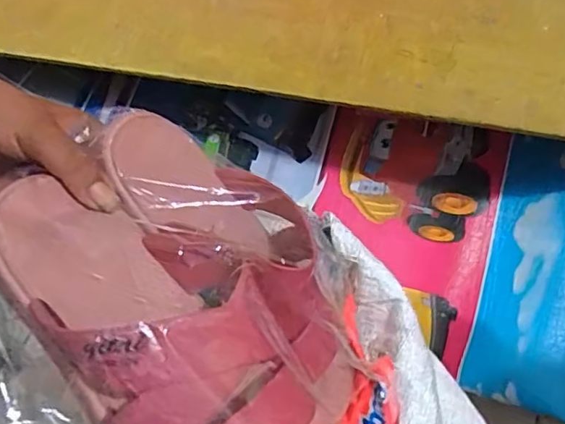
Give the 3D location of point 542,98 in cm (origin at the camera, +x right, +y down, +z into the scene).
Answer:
(25.1, -10.9, 48.7)

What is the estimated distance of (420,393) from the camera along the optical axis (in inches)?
15.87

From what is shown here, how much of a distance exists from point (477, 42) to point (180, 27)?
0.321 meters

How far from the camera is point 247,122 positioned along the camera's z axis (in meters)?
0.659

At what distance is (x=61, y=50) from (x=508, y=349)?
1.825ft

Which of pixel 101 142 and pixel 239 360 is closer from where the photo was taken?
pixel 239 360

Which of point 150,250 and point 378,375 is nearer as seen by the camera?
point 150,250

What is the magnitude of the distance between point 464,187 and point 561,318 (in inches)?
7.01

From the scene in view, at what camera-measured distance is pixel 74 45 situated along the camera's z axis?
23.04 inches

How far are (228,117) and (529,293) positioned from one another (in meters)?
0.393

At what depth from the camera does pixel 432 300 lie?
0.626 metres

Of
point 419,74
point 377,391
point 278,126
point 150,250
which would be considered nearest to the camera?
point 150,250

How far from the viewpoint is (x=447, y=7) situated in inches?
21.56

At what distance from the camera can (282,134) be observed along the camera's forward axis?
2.146 feet

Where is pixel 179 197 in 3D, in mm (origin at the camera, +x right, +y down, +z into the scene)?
(-64, -11, 358)

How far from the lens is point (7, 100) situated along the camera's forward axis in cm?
34.7

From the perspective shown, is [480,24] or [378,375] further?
[480,24]

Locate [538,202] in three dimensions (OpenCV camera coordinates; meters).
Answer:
(0.284, -0.011, 0.574)

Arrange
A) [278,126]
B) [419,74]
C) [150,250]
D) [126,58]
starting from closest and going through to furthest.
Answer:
[150,250] → [419,74] → [126,58] → [278,126]

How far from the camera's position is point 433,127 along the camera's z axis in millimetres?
635

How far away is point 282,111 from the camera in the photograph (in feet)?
2.143

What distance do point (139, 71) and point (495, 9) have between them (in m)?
0.385

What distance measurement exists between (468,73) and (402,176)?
0.532ft
